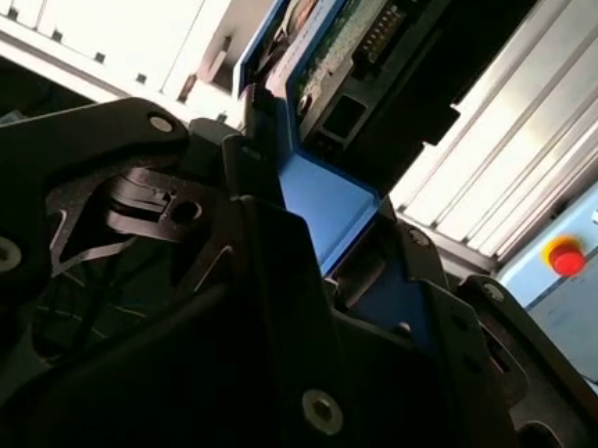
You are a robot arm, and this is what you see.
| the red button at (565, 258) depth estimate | 525 millimeters |
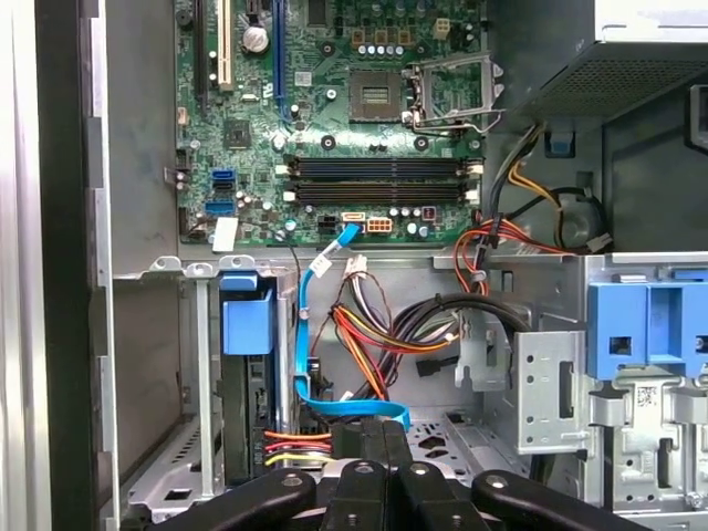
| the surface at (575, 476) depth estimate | 224 millimeters |
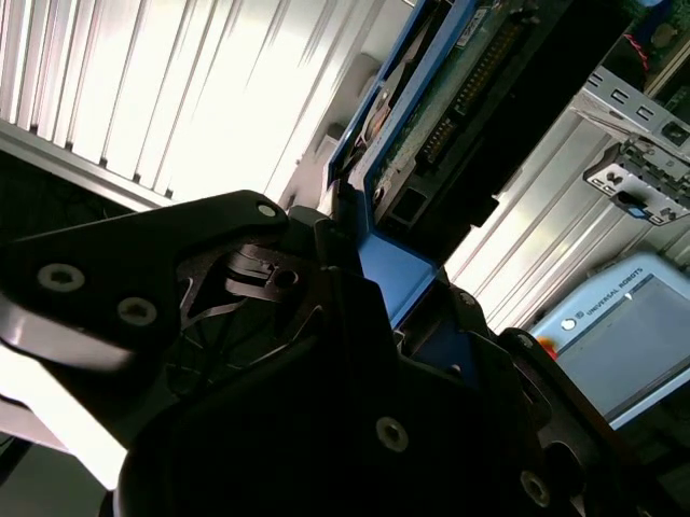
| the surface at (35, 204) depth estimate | 1429 millimeters |
